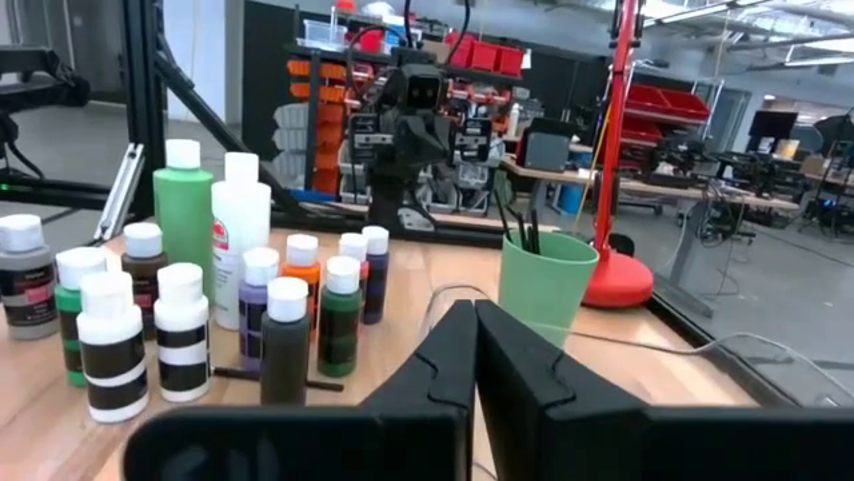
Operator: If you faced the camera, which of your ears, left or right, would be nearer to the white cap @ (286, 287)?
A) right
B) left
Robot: A) right
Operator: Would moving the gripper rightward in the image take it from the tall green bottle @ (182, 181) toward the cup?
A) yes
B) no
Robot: A) yes
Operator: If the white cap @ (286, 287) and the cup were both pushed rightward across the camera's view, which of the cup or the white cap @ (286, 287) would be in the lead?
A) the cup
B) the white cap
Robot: A) the cup
